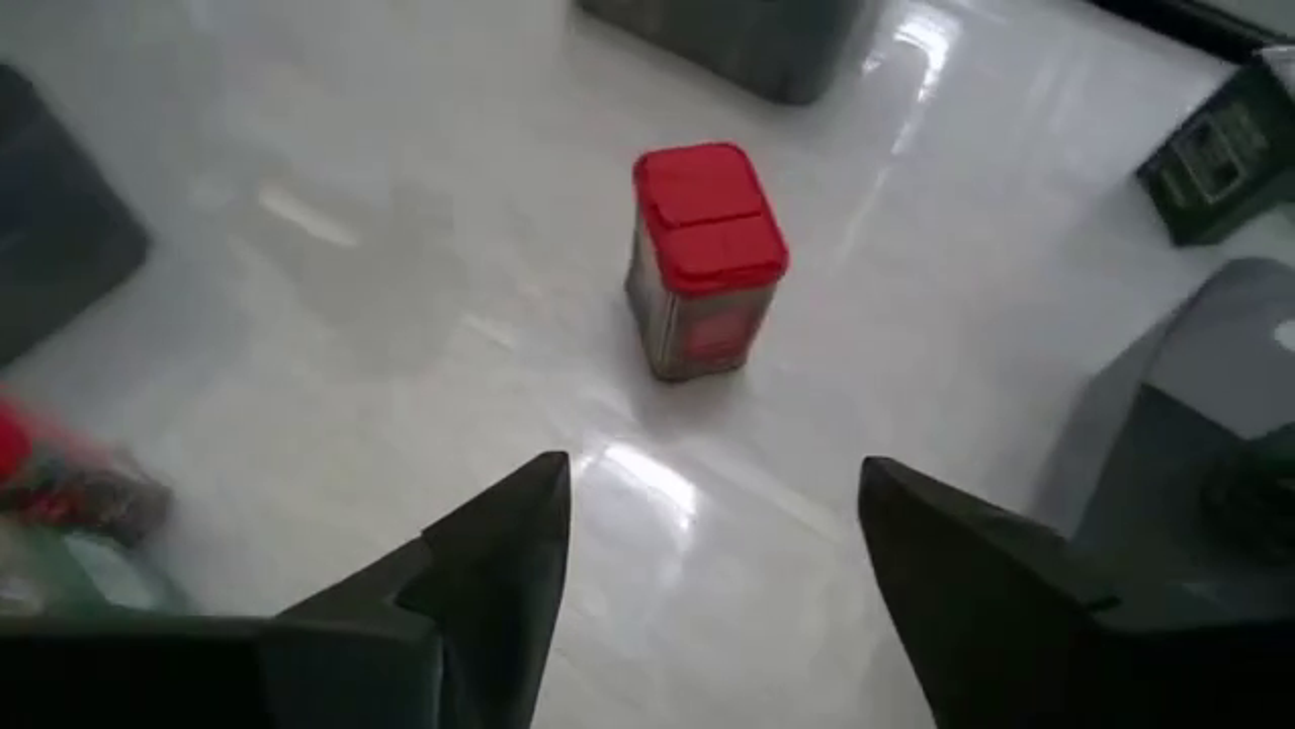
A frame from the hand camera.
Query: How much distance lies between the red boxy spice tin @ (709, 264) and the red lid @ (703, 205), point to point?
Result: Just about 0.9 inches.
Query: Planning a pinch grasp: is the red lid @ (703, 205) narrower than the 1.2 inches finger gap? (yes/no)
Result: No
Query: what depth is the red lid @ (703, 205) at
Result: Close to 9.5 inches.
